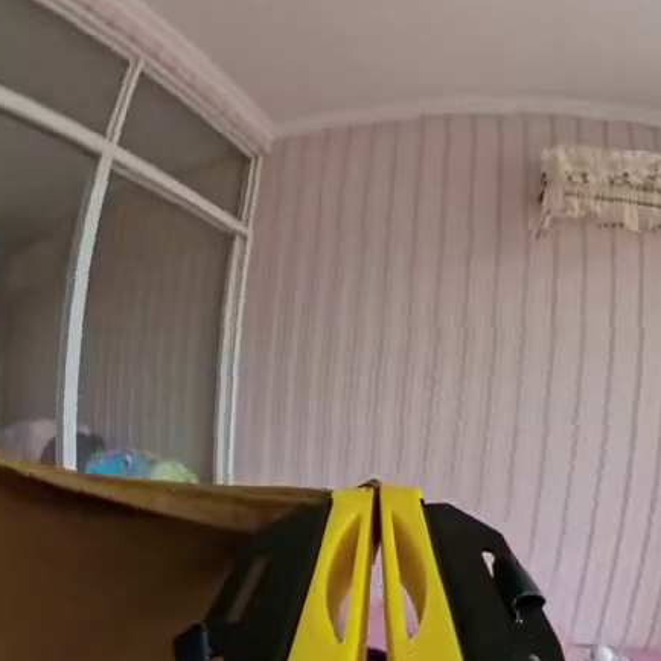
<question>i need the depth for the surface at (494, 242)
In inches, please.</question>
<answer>Approximately 67.0 inches.</answer>
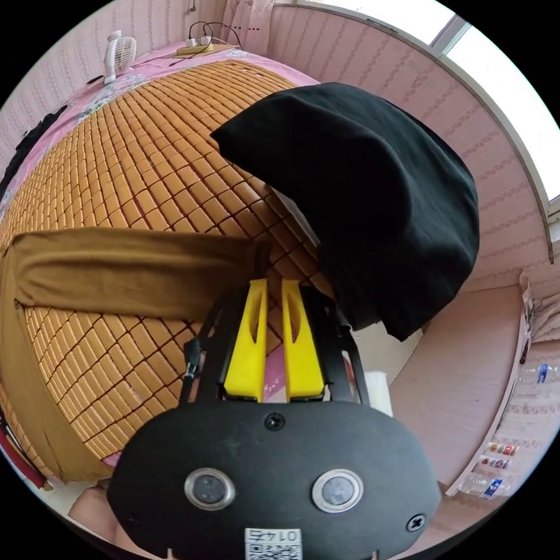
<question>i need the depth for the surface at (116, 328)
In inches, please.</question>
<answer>Approximately 6.5 inches.</answer>
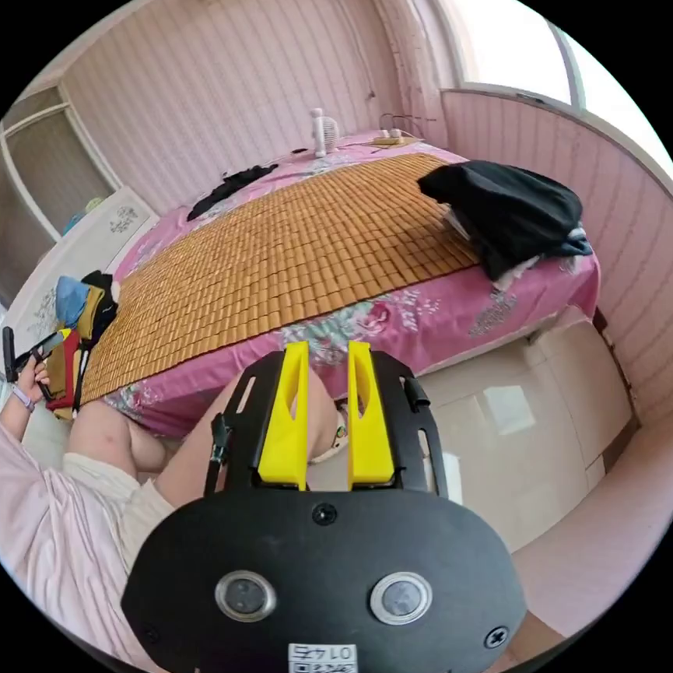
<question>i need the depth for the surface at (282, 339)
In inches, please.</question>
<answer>Approximately 15.8 inches.</answer>
